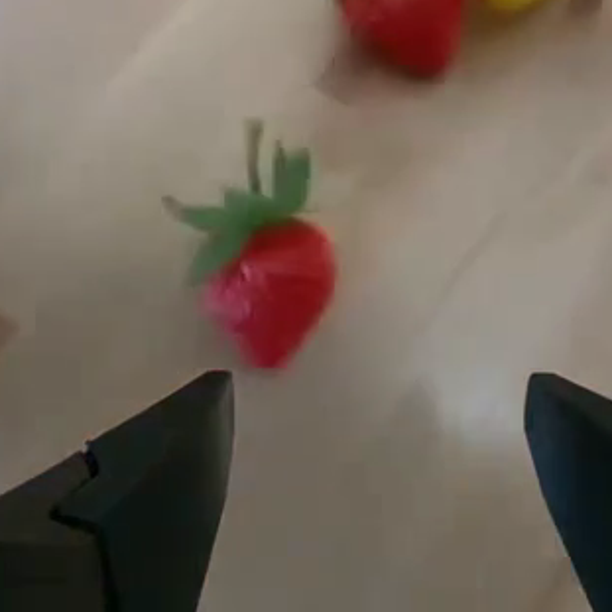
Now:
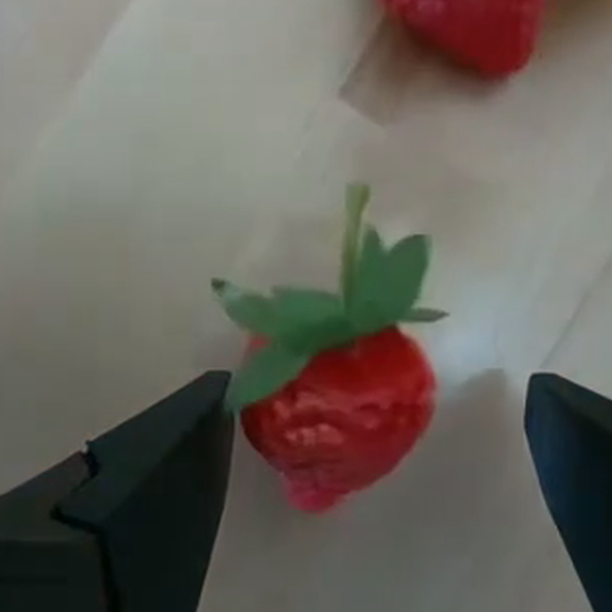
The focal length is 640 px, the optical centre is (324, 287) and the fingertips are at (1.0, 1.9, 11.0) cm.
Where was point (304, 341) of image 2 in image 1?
[239, 232]
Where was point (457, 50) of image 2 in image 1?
[394, 54]
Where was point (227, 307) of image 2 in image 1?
[181, 217]
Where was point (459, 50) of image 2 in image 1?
[395, 54]
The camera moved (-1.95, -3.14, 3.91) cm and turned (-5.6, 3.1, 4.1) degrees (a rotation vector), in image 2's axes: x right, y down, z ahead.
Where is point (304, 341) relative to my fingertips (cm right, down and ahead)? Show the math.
Same point in image 1: (239, 232)
Lens distortion: small
With the camera's turn undone = (239, 232) rotated by (5.6, -3.1, -4.1) degrees = (196, 175)
Shift in y = 175 - 341 = -166 px
Pixels from centre = 175 - 287 = -112 px
Depth = (focal length × move down - pixels from centre × move ahead) / shift = (640 × (-3.14) - (-112) × 3.91) / (-166) = (-2009.6 - (-437.92)) / (-166) = -1571.68 / (-166) = 9.5 cm
Right of the camera = (x - centre x) × depth / focal length = (304 - 324) × 9.5 / 640 = -0.3 cm
Down from the camera = (y - centre y) × depth / focal length = (341 - 287) × 9.5 / 640 = 0.8 cm
From the fingertips = (right, down, depth) - fingertips = (-0.3, 0.8, 9.5) - (1.0, 1.9, 11.0) = (-1.3, -1.1, -1.5) cm
Would the fingertips close on that exact spot? maybe
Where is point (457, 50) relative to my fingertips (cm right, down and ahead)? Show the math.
Same point in image 1: (394, 54)
Lens distortion: small
With the camera's turn undone = (394, 54) rotated by (5.6, -3.1, -4.1) degrees = (342, -22)
Shift in x = 342 - 457 = -115 px
Pixels from centre = 342 - 324 = 18 px
Depth = (focal length × move right - pixels from centre × move ahead) / shift = (640 × (-1.95) - 18 × 3.91) / (-115) = (-1248 - 70.38) / (-115) = -1318.38 / (-115) = 11.5 cm
Right of the camera = (x - centre x) × depth / focal length = (457 - 324) × 11.5 / 640 = 2.4 cm
Down from the camera = (y - centre y) × depth / focal length = (50 - 287) × 11.5 / 640 = -4.3 cm
From the fingertips = (right, down, depth) - fingertips = (2.4, -4.3, 11.5) - (1.0, 1.9, 11.0) = (1.4, -6.2, 0.5) cm
Would the fingertips close on that exact spot? no
